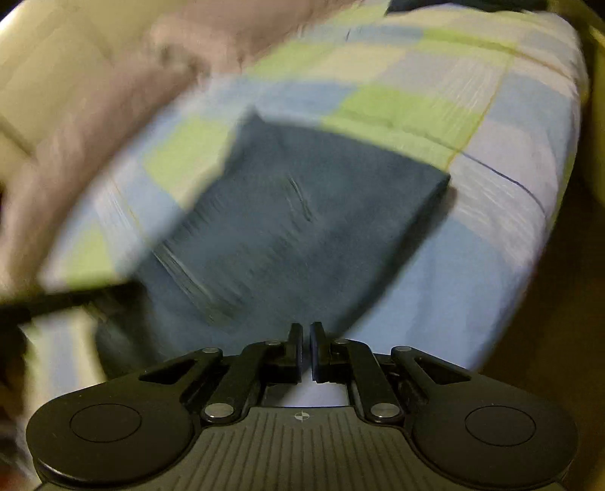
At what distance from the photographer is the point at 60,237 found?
20.78 inches

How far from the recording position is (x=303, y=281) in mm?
191

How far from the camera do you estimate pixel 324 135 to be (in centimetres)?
25.4

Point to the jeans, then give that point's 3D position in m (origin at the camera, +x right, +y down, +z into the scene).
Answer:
(302, 227), at (0.005, -0.027, 0.216)

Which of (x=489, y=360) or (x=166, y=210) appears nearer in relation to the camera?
(x=489, y=360)

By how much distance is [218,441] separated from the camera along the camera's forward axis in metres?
0.05

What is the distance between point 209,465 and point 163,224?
1.137 ft

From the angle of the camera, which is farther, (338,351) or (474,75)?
(474,75)

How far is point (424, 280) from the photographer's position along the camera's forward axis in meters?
0.17

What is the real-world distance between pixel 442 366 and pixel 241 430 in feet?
0.20

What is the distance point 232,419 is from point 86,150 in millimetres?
711

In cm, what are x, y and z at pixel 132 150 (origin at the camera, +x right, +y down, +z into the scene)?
(-37.4, -25.7, 52.5)

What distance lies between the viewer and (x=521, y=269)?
144 mm

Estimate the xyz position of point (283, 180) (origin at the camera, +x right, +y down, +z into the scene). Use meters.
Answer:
(-0.011, -0.076, 0.251)

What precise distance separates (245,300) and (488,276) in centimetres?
16.9

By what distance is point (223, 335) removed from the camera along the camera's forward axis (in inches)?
7.53

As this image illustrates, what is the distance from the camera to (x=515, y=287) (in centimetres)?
14.2

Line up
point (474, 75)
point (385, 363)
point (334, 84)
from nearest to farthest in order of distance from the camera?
point (385, 363) < point (474, 75) < point (334, 84)
